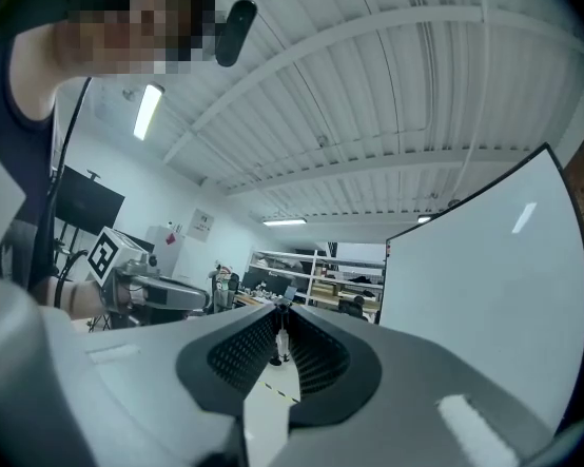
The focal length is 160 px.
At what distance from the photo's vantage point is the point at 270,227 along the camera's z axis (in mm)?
4717

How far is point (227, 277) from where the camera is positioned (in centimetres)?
246.8

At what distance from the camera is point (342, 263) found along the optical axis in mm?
3233

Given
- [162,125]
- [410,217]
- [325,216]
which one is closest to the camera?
[162,125]

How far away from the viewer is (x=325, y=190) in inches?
109.06

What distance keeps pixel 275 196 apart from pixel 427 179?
2.741 m

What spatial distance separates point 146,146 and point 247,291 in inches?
141.43

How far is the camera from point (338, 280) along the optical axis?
290.0 centimetres

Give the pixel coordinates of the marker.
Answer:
(279,345)

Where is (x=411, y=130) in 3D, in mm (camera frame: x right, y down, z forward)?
(1277, -1074, 1283)

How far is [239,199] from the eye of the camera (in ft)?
12.248

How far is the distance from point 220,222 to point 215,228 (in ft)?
0.586

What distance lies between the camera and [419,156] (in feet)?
4.853

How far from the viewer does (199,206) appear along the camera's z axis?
9.695 feet

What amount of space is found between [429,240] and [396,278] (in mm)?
361

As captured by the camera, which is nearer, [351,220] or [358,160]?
[358,160]

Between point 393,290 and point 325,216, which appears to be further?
point 325,216

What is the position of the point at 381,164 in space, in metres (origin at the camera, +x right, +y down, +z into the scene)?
(1.088, -0.822, 1.715)
